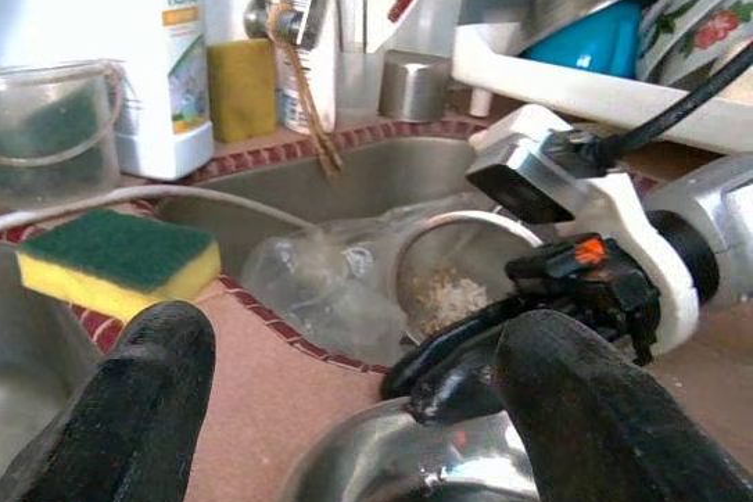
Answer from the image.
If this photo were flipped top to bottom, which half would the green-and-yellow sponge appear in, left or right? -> left
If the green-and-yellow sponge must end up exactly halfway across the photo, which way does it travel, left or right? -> right
